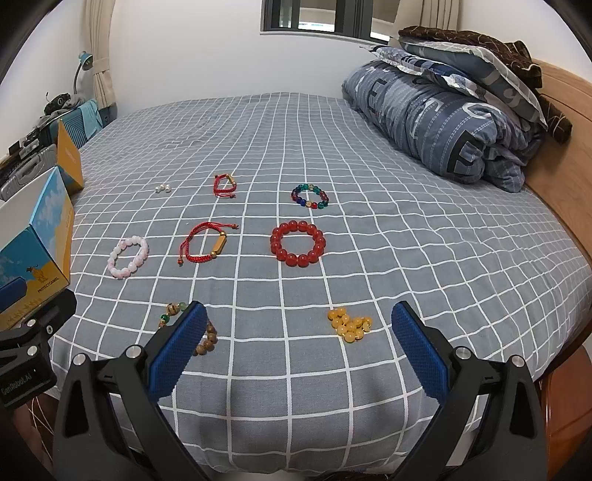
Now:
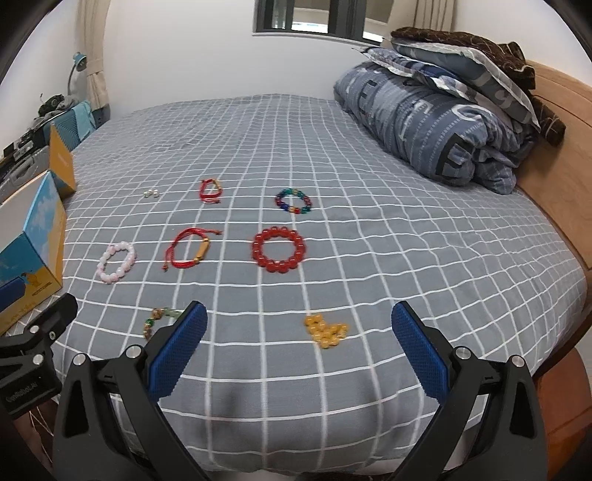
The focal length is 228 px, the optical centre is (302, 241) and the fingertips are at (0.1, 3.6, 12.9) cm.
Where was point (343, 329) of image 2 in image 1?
[367, 322]
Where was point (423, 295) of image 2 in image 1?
[441, 289]
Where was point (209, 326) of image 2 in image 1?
[229, 322]
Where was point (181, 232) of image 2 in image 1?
[196, 227]
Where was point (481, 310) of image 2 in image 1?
[497, 304]
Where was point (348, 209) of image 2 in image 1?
[365, 205]
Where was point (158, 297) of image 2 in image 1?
[173, 292]
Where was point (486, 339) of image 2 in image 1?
[503, 332]
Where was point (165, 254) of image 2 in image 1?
[179, 248]
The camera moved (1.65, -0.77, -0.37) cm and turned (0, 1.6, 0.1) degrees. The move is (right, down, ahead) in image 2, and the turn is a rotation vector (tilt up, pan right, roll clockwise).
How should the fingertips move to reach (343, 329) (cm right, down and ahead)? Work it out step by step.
In image 1: (367, 322)
Lens distortion: too large to triangulate
Depth by eye ≈ 21.1 cm
Right of the camera ≈ 4.0 cm
Down from the camera ≈ 8.7 cm
Offset = (right, down, depth) - fingertips = (4.0, 8.7, 21.1) - (0.1, 3.6, 12.9) = (3.9, 5.1, 8.2) cm
Would the fingertips close on that exact spot? no
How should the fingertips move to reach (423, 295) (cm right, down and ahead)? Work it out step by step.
In image 1: (441, 289)
Lens distortion: too large to triangulate
Depth by eye ≈ 24.5 cm
Right of the camera ≈ 14.7 cm
Down from the camera ≈ 6.7 cm
Offset = (right, down, depth) - fingertips = (14.7, 6.7, 24.5) - (0.1, 3.6, 12.9) = (14.6, 3.1, 11.6) cm
Would the fingertips close on that exact spot? no
